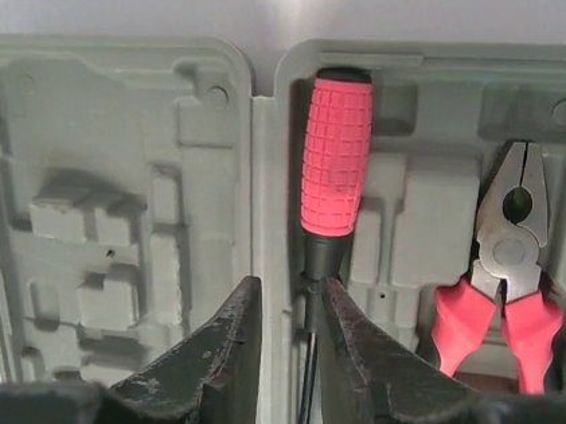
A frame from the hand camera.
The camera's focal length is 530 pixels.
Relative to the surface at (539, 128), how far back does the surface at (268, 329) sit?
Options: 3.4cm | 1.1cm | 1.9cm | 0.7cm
3.4cm
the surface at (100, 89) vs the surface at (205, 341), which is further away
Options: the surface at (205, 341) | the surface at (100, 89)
the surface at (100, 89)
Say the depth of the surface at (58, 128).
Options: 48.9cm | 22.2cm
22.2cm
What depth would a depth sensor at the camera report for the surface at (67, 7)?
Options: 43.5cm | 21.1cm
21.1cm
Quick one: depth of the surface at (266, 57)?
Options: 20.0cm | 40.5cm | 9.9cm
20.0cm
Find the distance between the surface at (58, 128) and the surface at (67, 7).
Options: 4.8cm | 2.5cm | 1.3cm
4.8cm
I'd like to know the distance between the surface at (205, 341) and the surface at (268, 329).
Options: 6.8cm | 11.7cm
11.7cm
